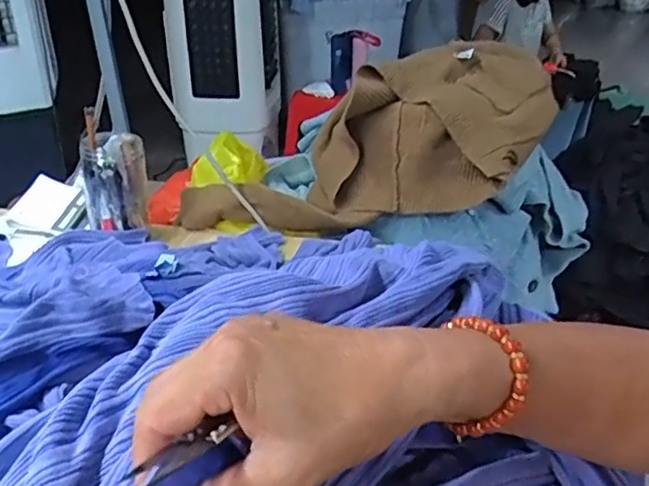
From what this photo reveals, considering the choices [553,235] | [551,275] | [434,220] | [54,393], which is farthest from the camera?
[551,275]

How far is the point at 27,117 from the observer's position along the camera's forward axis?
2037 mm

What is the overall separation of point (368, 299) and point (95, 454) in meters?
0.166

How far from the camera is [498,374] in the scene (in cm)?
27.8

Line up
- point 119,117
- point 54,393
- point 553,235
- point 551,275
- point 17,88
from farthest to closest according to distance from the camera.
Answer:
point 17,88 > point 551,275 > point 553,235 > point 119,117 > point 54,393

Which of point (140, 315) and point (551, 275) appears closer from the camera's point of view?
point (140, 315)

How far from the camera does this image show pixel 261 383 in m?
0.242

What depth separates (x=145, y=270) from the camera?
60.3 cm

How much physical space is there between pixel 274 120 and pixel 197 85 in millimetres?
338

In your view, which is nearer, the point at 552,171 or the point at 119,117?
the point at 119,117

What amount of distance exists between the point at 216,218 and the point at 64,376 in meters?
0.427

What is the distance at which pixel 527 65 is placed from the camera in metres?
0.937

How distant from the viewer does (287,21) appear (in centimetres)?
266.8

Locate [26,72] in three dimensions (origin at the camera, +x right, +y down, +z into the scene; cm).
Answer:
(-94.9, -54.1, 196.5)

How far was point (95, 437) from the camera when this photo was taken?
294mm

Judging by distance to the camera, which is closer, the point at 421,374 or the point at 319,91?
the point at 421,374

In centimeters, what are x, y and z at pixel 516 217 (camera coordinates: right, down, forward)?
(29.9, -4.0, 96.4)

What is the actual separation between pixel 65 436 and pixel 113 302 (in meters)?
0.268

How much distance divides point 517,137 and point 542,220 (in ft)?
0.621

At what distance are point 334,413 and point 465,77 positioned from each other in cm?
78.8

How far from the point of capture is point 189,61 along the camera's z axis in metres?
2.214

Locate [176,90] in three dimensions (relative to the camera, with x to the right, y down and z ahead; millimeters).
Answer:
(-552, -571, 2311)

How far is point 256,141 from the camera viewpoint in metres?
2.405
